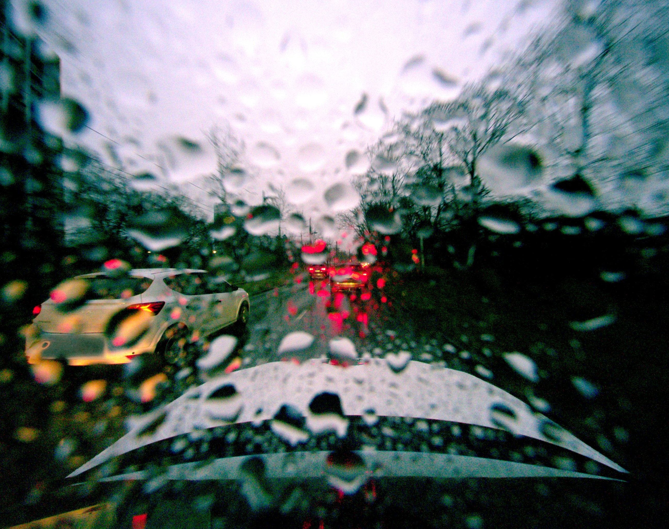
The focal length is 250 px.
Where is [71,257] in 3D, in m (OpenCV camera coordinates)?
(-27.98, -0.53, 26.21)

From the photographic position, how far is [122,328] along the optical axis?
115 inches

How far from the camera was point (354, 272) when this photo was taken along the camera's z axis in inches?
448

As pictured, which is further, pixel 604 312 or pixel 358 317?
pixel 358 317

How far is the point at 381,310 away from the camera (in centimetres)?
1110

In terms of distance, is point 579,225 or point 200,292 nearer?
point 200,292

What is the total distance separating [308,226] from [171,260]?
24.6 metres

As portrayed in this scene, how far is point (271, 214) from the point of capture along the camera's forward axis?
75.3ft

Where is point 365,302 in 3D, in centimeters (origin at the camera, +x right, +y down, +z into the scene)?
(117, 174, 1119)

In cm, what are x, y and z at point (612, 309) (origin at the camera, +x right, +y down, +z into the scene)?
(615, 103, 564)

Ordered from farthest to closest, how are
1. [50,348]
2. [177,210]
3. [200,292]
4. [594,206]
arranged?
[177,210] → [594,206] → [200,292] → [50,348]

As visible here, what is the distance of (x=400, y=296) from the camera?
10.2 m

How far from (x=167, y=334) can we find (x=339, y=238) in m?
8.54

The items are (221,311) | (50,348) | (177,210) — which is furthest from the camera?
(177,210)

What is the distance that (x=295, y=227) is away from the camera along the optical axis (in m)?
32.9

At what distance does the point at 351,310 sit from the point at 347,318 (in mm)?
379

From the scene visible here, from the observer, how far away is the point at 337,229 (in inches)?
1473

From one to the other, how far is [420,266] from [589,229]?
8.38 metres

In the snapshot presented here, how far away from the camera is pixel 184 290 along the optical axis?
13.7ft

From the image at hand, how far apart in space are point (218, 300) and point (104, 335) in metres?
2.34

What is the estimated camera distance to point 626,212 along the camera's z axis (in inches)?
325

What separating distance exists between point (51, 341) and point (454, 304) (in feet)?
26.7

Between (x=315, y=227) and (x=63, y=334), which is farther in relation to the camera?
(x=315, y=227)
